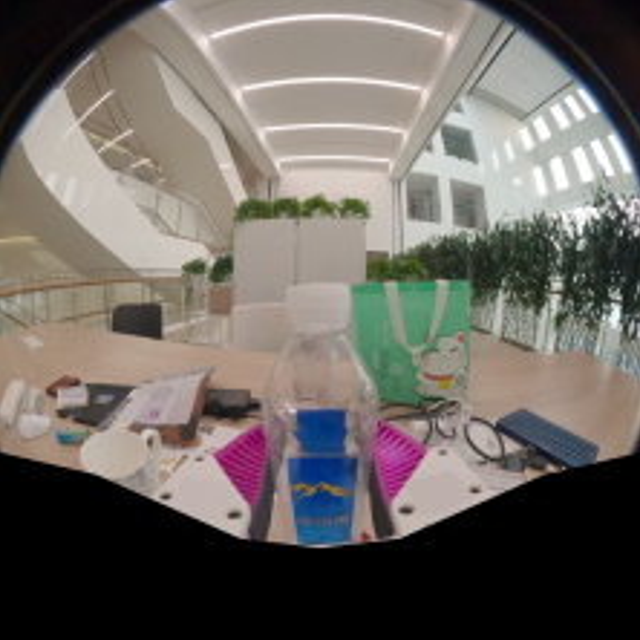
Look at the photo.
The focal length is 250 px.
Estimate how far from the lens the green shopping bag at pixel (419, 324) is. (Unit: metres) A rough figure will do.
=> 0.46 m
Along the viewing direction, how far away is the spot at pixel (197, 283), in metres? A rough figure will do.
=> 3.05 m
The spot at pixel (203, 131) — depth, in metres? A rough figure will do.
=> 3.51 m
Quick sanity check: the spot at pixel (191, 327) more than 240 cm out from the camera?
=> Yes
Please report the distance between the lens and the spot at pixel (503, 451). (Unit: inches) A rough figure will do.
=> 11 in
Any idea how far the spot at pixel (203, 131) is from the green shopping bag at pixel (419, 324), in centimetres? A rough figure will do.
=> 549 cm
